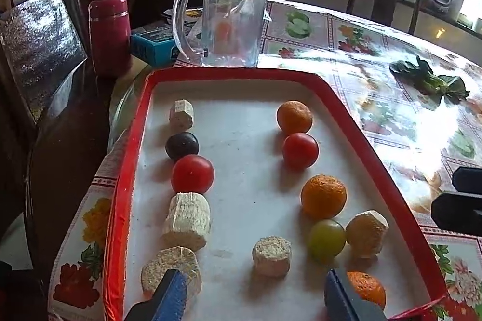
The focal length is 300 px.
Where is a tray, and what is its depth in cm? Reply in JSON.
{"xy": [241, 311], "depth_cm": 16.8}
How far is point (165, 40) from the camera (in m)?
0.377
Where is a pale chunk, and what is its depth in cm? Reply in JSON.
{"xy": [187, 224], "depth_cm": 17.4}
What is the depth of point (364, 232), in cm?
18.5
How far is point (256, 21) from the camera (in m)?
0.325
